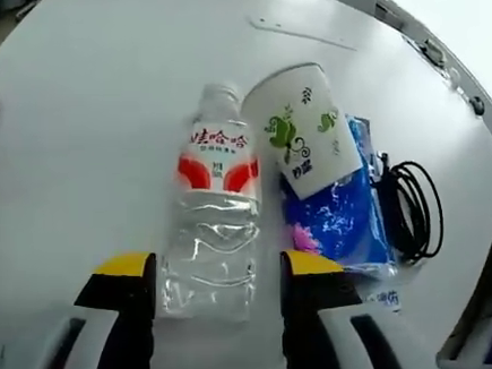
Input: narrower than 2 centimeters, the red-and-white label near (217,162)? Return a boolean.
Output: False
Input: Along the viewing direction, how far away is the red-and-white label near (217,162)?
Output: The red-and-white label near (217,162) sits 12.5 centimeters from the camera.
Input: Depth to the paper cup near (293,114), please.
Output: The distance between the lens and the paper cup near (293,114) is 14.4 centimeters.
